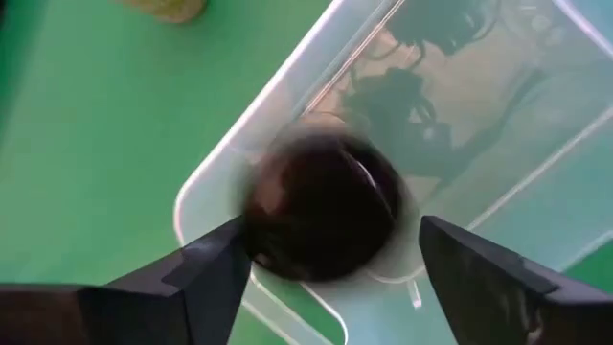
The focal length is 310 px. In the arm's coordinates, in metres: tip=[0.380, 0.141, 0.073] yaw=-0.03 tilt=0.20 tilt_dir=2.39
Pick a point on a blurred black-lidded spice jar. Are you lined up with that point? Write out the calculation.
Blurred black-lidded spice jar: at (321, 207)
Spot straight below the gripper: (338, 229)
Offset right in the picture ≈ -0.004 m
Offset up in the picture ≈ 0.014 m
Picture right, in the arm's axes = (cos(yaw), sin(yaw)) = (cos(-0.03), sin(-0.03)) = (1.000, -0.030)
Picture up, in the arm's axes = (-sin(yaw), cos(yaw)) = (0.030, 1.000)
Move = offset right * picture right + offset up * picture up = -0.004 * (1.000, -0.030) + 0.014 * (0.030, 1.000) = (-0.004, 0.014) m
New position = tip + move = (0.380, 0.141) + (-0.004, 0.014) = (0.376, 0.155) m
Distance to move = sqrt((-0.004)^2 + 0.014^2) = 0.015 m
Lined up (within 0.02 m)? 0.015 < 0.02, so yes
